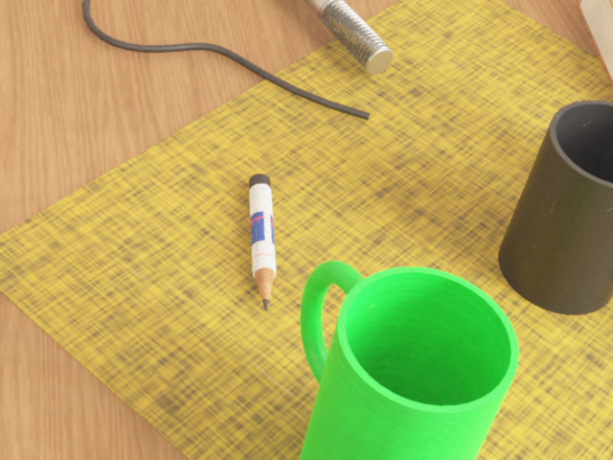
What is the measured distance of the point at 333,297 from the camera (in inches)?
22.74

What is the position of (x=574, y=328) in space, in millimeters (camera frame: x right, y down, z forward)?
(138, 51, 589)

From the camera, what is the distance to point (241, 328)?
555 mm

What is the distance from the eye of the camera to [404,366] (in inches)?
19.46

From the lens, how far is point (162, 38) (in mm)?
703

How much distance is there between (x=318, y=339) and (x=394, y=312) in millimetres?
52

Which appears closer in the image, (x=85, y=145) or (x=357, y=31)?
(x=85, y=145)

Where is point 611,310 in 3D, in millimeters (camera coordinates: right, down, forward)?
(161, 43, 601)

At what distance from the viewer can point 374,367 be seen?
0.49 meters

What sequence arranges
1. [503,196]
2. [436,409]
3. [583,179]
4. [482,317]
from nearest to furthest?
[436,409] < [482,317] < [583,179] < [503,196]

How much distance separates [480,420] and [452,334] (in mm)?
57

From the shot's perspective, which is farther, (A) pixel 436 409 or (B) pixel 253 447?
(B) pixel 253 447

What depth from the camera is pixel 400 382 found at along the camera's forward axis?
502mm

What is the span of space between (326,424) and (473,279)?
0.18 meters

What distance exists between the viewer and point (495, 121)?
0.70 meters

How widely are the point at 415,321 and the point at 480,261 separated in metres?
0.15

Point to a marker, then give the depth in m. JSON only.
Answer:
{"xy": [261, 235], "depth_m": 0.584}

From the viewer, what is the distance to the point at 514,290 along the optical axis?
60.0 centimetres
